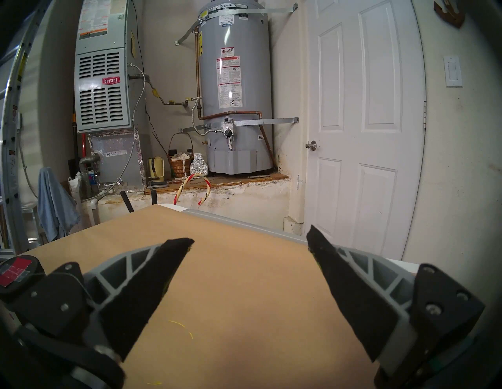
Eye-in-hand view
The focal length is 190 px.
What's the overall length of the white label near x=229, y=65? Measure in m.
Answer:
~0.39m
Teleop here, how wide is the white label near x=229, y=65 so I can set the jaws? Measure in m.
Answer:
~0.19m
